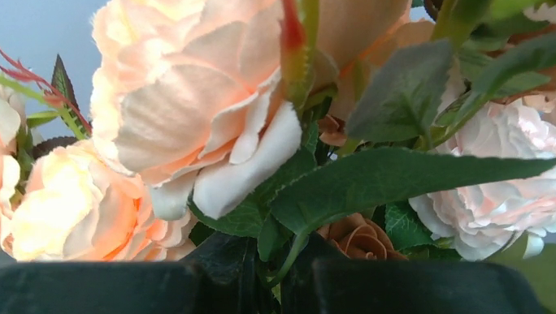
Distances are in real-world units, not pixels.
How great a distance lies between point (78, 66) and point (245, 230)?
42.7cm

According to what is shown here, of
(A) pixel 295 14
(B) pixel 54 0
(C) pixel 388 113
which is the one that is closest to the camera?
(A) pixel 295 14

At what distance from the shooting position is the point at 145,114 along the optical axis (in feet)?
0.224

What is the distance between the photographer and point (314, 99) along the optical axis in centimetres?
8.2

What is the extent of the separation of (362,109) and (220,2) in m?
0.040

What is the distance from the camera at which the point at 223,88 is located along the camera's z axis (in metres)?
0.070

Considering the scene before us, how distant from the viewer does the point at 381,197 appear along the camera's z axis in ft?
0.260

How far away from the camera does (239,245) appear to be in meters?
0.091

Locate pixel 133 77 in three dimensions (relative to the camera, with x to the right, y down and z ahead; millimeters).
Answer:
(-28, -16, 69)

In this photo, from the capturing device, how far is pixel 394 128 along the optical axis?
3.55 inches

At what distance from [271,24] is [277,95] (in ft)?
0.045

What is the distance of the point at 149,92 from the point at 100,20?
0.021 meters

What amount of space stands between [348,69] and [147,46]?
4.3 centimetres

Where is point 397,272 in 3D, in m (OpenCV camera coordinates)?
(0.012, 0.011, 0.034)

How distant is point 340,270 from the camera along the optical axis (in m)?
0.034

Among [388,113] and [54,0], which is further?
[54,0]

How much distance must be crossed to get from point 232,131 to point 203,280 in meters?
0.044

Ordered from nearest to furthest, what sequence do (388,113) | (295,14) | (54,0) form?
(295,14) → (388,113) → (54,0)

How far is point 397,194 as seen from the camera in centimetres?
7.8

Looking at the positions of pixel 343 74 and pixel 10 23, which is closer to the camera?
pixel 343 74

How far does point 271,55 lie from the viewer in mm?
71

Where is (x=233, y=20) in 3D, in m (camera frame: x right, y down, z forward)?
(-0.008, -0.026, 0.066)
